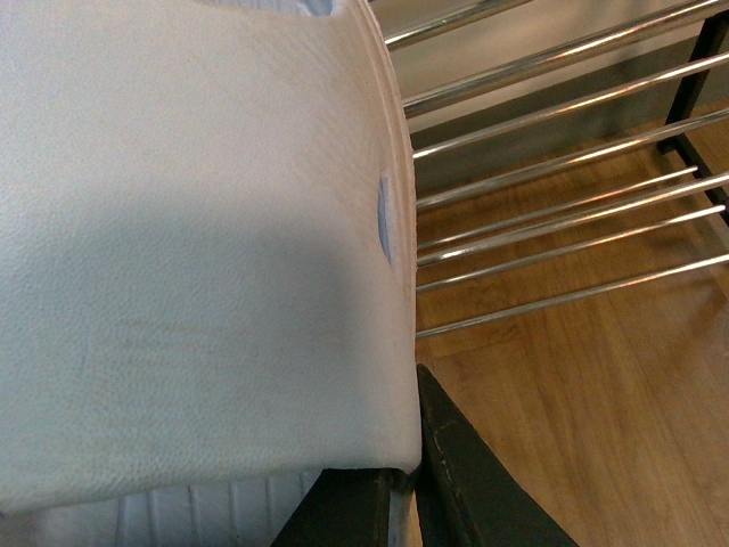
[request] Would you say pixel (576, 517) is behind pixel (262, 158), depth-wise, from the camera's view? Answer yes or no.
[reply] Yes.
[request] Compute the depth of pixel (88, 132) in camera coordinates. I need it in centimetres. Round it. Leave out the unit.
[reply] 6
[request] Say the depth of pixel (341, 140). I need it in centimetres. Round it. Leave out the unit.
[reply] 7
